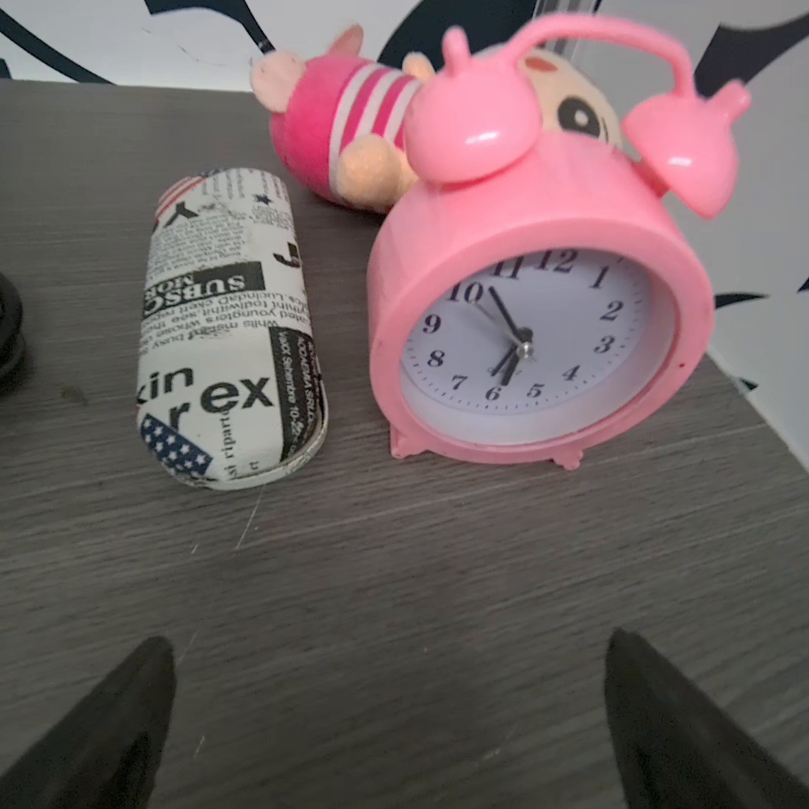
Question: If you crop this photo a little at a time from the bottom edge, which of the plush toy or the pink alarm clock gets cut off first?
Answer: the pink alarm clock

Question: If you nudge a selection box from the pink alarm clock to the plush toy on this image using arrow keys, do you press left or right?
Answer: left

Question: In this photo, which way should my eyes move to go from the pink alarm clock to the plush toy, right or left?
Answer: left

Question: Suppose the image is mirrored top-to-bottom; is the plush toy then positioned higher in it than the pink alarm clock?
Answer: no

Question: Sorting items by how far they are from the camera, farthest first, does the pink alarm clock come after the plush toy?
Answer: yes

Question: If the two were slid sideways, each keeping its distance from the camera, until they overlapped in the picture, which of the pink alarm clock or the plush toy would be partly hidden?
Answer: the plush toy

